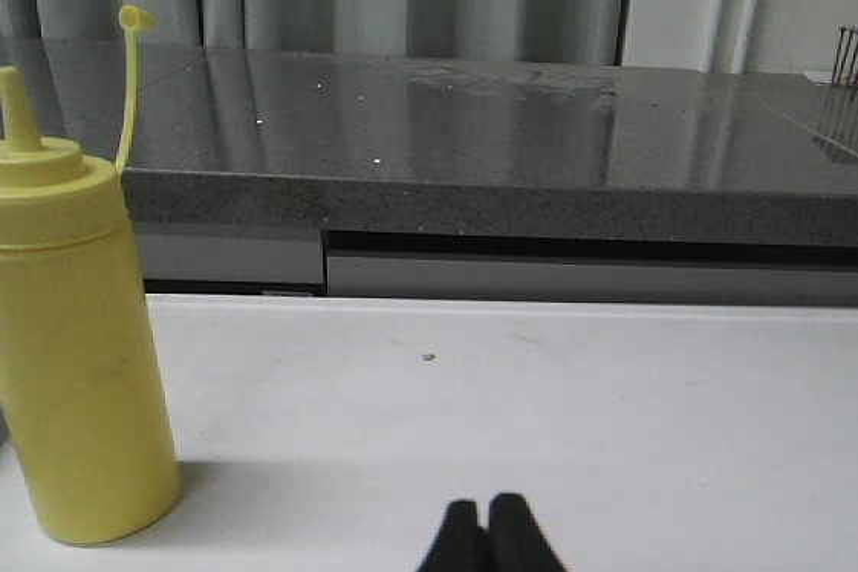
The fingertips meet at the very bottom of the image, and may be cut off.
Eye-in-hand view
[INFO] gripper tip distance to the bottle seen at 83,404: 256 mm.
